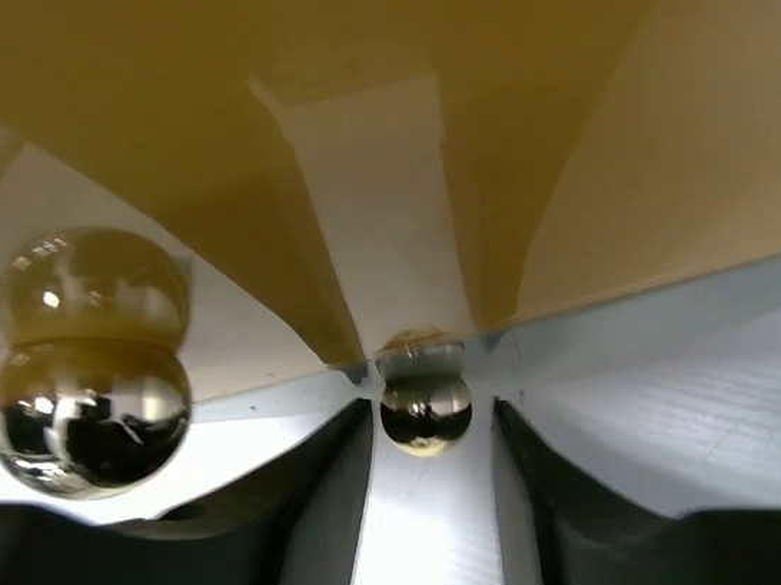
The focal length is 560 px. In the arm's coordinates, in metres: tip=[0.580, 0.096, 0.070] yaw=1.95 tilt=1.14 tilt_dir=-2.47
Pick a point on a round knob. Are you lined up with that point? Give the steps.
Round knob: at (93, 411)
Spot straight below the gripper: (431, 414)
Error right in the picture ≈ -0.004 m
Error up in the picture ≈ -0.004 m
Picture right, in the arm's axes = (cos(yaw), sin(yaw)) = (cos(1.95), sin(1.95)) = (-0.370, 0.929)
Picture up, in the arm's axes = (-sin(yaw), cos(yaw)) = (-0.929, -0.370)
Move = error right × picture right + error up × picture up = -0.004 × (-0.370, 0.929) + (-0.004) × (-0.929, -0.370) = (0.005, -0.002) m
Target = tip + move = (0.580, 0.096) + (0.005, -0.002) = (0.585, 0.094) m
Length of the move = √(0.005² + (-0.002)²) = 0.005 m
Lined up (within 0.02 m)? 0.005 < 0.02, so yes
